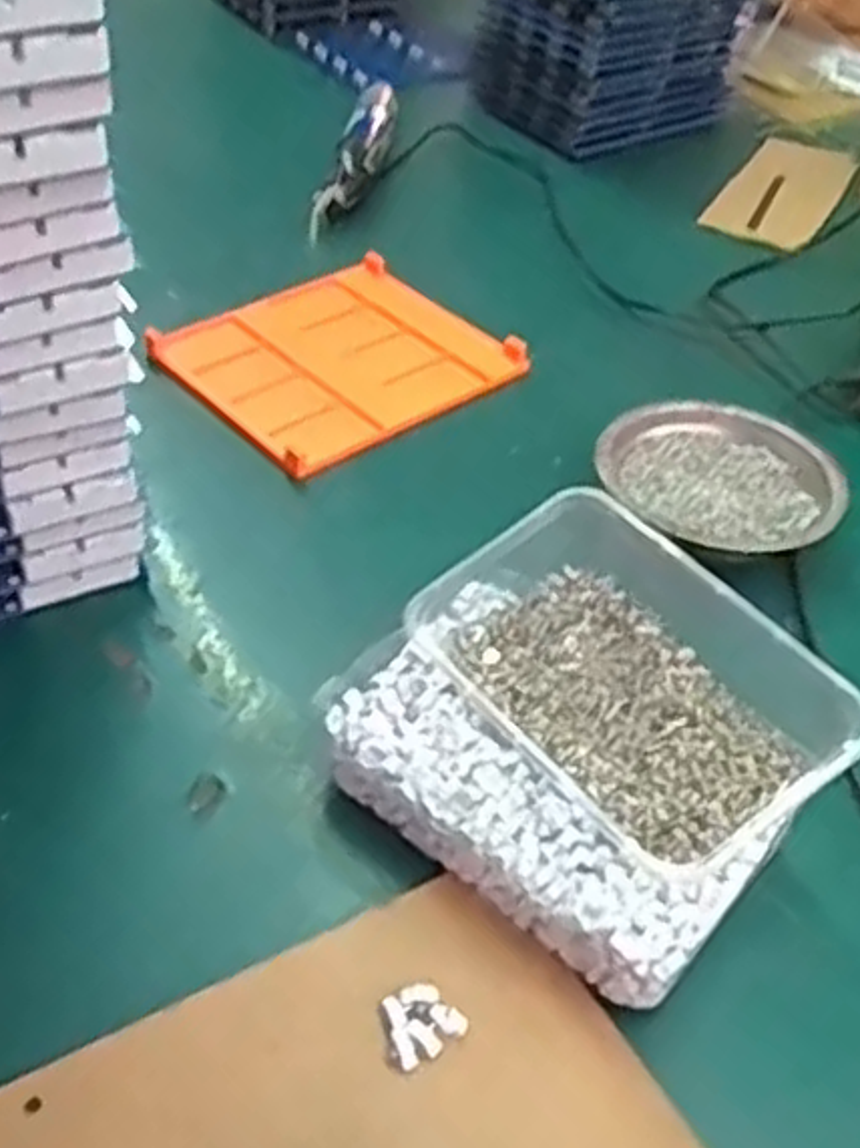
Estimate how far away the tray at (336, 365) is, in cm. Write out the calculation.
Opposite edges: (145, 334), (529, 370)
Physical size: about 26.0 cm
Size in the image = sqrt((529 - 145)^2 + (370 - 334)^2) = 386 px
Focal length: about 1210 px
Depth = focal length * physical size / size in the image = 1210 * 26.0 / 386 = 81.5 cm
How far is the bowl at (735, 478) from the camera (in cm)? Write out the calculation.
Opposite edges: (611, 421), (832, 532)
Physical size: about 13.9 cm
Size in the image = sqrt((832 - 611)^2 + (532 - 421)^2) = 247 px
Depth = focal length * physical size / size in the image = 1210 * 13.9 / 247 = 68.1 cm
